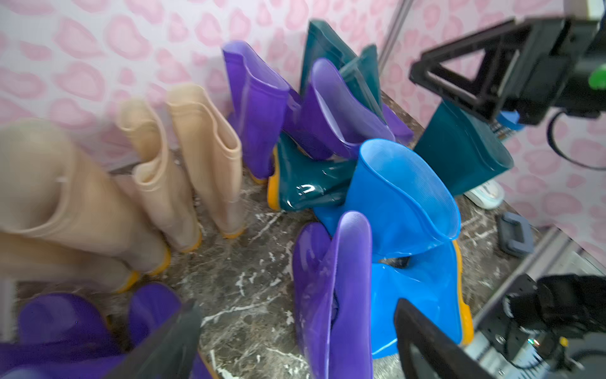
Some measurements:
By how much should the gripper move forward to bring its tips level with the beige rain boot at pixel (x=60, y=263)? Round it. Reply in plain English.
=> Along the tool axis, the beige rain boot at pixel (x=60, y=263) sits beyond the tool tip by 13 cm.
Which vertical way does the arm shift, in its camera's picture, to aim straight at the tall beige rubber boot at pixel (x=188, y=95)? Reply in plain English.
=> To aim directly at the tall beige rubber boot at pixel (x=188, y=95), the end effector must shift, in its own camera frame, up.
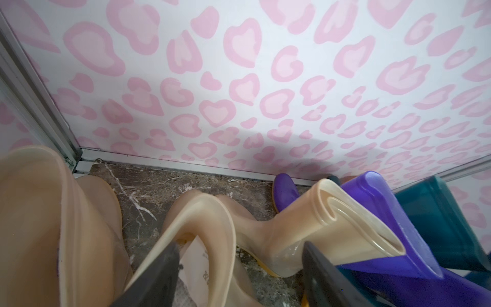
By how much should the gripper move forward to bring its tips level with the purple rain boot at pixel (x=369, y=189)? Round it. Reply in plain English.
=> Along the tool axis, the purple rain boot at pixel (x=369, y=189) sits beyond the tool tip by 17 cm.
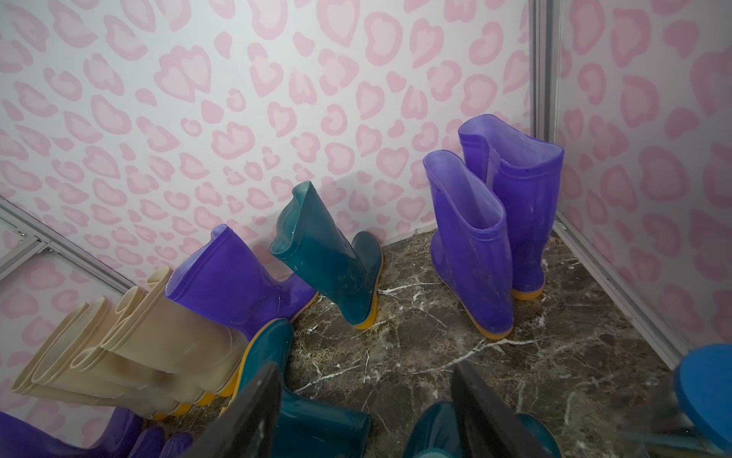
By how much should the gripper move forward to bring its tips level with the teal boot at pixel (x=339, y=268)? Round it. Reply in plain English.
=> Along the tool axis, the teal boot at pixel (x=339, y=268) sits beyond the tool tip by 32 cm.
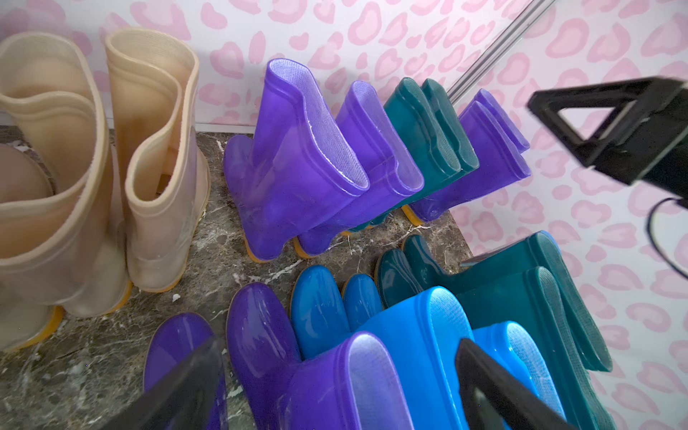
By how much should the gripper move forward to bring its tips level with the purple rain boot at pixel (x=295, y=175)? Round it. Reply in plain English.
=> Along the tool axis, the purple rain boot at pixel (x=295, y=175) sits beyond the tool tip by 17 cm.
